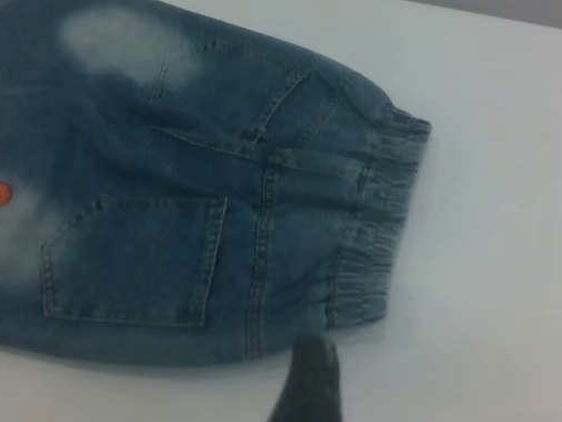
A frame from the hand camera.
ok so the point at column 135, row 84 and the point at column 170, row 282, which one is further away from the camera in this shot point at column 135, row 84
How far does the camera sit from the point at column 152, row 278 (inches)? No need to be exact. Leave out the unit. 19
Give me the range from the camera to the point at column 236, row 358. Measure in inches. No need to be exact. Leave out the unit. 18
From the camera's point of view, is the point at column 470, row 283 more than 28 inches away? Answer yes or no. no
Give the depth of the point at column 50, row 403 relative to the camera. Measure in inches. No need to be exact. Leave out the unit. 18
